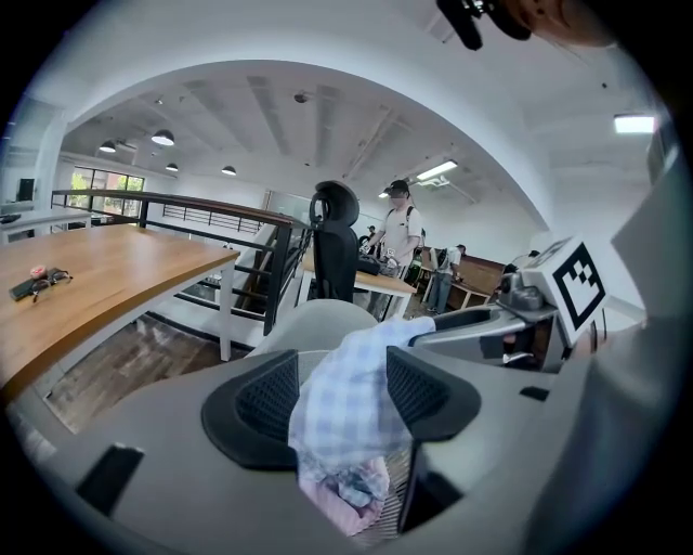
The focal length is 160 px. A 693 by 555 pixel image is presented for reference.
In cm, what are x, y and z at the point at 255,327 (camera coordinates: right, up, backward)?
(-68.9, -41.3, -112.5)

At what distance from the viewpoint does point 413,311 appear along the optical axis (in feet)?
9.36

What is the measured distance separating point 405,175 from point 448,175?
1.38m

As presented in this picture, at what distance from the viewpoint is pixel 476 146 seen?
6.134 feet

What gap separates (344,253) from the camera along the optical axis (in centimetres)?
48.0

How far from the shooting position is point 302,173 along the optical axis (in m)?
5.01

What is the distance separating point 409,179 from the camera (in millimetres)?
3566

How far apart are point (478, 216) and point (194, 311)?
508.0 cm

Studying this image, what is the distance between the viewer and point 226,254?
26.80 inches

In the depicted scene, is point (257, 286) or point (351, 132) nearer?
point (351, 132)

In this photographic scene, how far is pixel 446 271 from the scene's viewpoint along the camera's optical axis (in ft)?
10.36

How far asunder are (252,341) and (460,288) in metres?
3.68

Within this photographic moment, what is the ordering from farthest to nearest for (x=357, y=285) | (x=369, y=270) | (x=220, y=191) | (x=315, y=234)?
(x=220, y=191) → (x=369, y=270) → (x=357, y=285) → (x=315, y=234)

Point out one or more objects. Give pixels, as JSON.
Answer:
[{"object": "checked cloth", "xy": [347, 416]}]

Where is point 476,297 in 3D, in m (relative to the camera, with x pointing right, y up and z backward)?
(2.788, -0.500, -2.892)

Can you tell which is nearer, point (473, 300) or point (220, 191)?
point (473, 300)

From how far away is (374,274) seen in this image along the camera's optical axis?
1.20 meters

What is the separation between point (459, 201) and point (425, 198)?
1.40 meters
